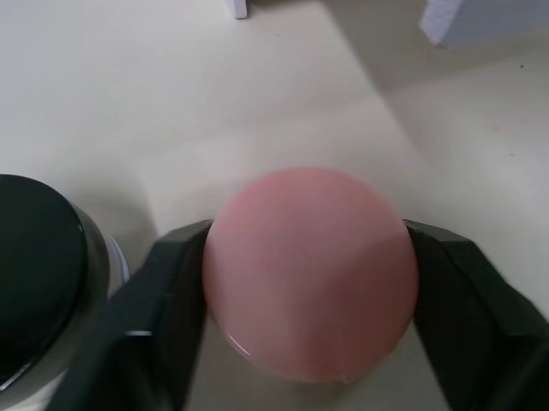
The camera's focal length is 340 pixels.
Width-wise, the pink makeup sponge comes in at 53 mm.
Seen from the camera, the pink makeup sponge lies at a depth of 80 mm.
